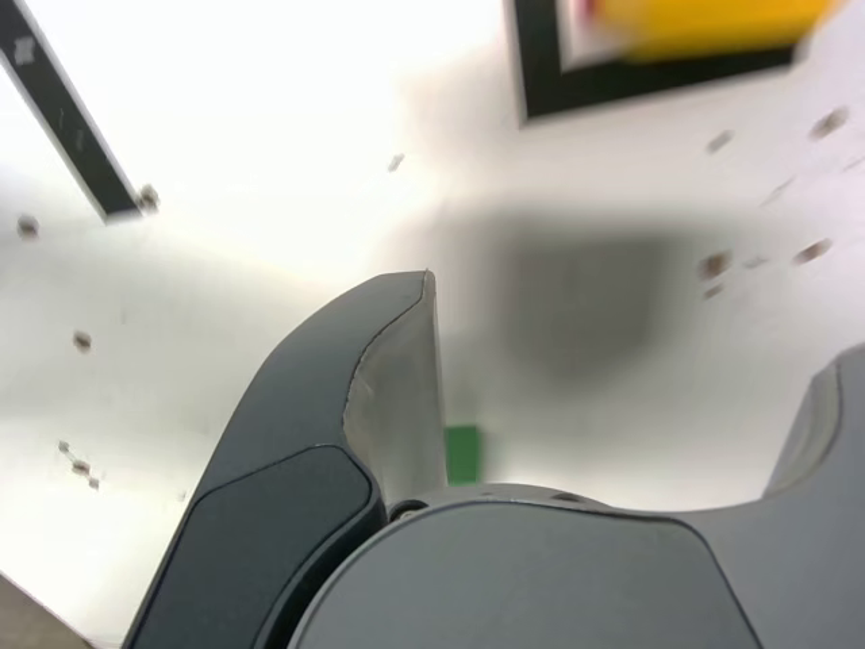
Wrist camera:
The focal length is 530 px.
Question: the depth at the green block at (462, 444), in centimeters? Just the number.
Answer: 30.7

